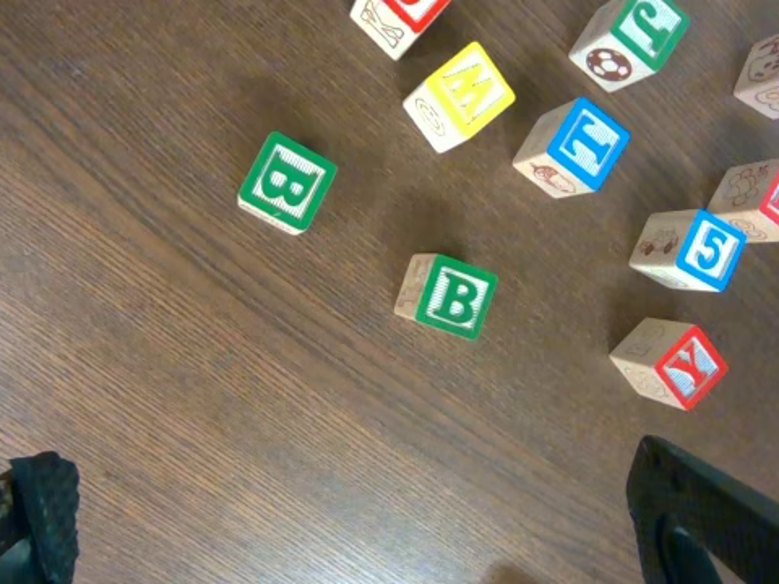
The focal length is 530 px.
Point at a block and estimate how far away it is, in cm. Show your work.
Pixel: (463, 96)
Opposite edges: (420, 131), (496, 70)
Apparent size = √((496 - 420)² + (131 - 70)²) = 97 px
Real size ≈ 4.0 cm
Distance = focal length × real size / apparent size = 530 × 4.0 / 97 = 21.9 cm
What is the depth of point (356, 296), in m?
0.244
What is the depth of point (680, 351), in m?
0.241
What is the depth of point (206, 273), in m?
0.232
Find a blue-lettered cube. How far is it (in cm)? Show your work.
Pixel: (575, 143)
Opposite edges: (537, 121), (606, 177)
Apparent size = √((606 - 537)² + (177 - 121)²) = 89 px
Real size ≈ 4.1 cm
Distance = focal length × real size / apparent size = 530 × 4.1 / 89 = 24.4 cm
